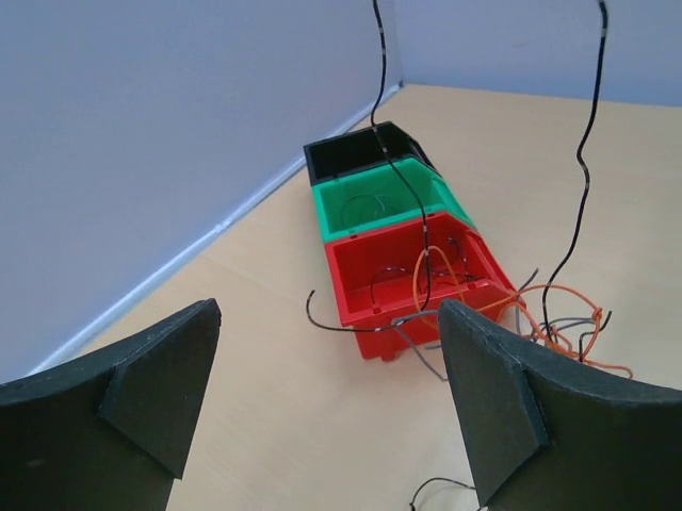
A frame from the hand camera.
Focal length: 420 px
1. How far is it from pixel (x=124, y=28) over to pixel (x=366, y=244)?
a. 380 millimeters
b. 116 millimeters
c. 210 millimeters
a
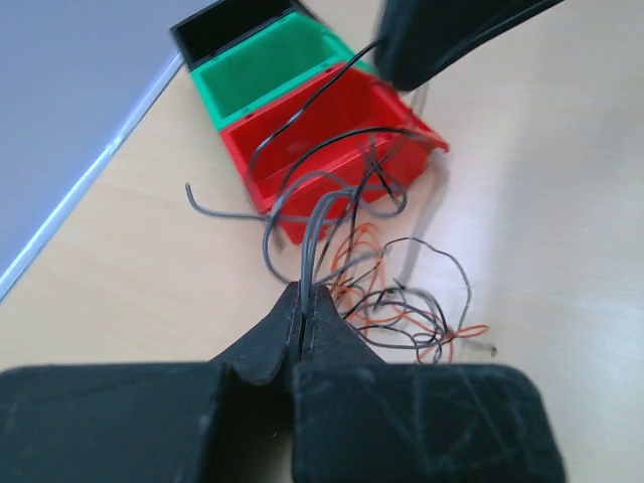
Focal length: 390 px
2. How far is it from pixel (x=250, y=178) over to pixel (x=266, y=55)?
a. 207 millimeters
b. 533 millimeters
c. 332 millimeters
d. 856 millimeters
a
